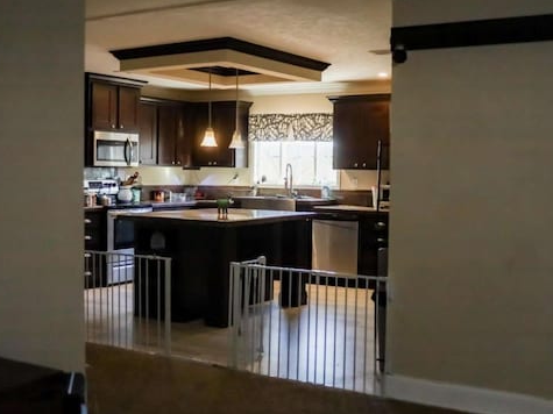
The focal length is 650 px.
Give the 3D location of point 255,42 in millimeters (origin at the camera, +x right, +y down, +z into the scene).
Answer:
(-178, -1400, 5459)

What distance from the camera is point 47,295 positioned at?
263cm

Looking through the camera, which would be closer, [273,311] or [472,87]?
[472,87]

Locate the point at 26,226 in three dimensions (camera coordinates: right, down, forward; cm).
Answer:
(-98, 7, 254)

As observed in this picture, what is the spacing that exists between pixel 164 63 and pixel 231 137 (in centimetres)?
330

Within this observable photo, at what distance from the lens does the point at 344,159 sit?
835cm

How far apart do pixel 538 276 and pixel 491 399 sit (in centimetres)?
76

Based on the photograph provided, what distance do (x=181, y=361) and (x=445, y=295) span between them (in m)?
1.92

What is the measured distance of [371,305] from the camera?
21.8 ft

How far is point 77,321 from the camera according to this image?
2753 millimetres

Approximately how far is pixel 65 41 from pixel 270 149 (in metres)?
6.62

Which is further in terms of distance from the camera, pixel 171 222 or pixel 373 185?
pixel 373 185

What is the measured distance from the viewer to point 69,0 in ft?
8.79

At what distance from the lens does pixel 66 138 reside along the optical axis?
2672 mm

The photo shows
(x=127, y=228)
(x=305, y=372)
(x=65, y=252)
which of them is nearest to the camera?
(x=65, y=252)

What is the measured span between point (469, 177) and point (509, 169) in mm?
222

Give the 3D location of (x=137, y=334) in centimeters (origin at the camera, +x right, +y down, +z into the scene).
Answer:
(-115, 106, 542)

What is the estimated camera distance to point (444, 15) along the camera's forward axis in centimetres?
371

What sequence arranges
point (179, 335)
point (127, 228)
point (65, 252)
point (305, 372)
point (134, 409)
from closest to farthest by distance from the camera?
point (65, 252)
point (134, 409)
point (305, 372)
point (179, 335)
point (127, 228)

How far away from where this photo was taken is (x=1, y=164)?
2439 millimetres

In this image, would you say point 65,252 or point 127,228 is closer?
point 65,252

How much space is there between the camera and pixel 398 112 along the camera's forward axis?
3.87 meters

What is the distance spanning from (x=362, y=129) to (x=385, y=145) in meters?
0.38
